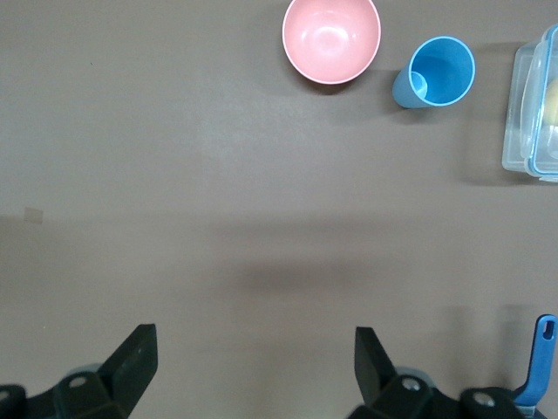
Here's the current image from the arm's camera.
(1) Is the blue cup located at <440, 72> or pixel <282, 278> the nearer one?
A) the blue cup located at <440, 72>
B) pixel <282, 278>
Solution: A) the blue cup located at <440, 72>
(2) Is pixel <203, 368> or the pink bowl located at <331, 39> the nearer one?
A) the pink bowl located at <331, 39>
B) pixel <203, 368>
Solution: A) the pink bowl located at <331, 39>
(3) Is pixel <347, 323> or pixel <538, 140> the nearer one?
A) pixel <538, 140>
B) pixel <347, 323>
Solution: A) pixel <538, 140>
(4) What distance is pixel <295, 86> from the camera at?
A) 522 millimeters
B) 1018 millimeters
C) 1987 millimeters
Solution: A) 522 millimeters
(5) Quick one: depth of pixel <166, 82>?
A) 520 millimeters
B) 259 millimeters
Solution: A) 520 millimeters
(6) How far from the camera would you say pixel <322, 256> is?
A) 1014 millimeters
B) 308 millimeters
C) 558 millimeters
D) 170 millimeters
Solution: C) 558 millimeters
